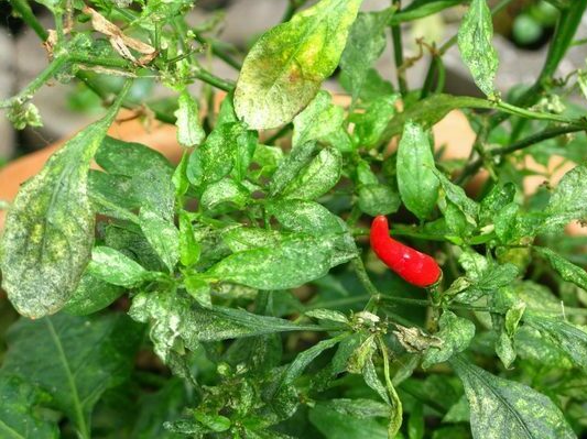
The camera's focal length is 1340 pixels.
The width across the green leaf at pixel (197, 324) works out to 2 centimeters.
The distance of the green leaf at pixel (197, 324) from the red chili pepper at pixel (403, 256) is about 6 centimeters.
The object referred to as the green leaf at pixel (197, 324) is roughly 5 centimeters long.
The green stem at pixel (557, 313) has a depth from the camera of 43 centimeters.
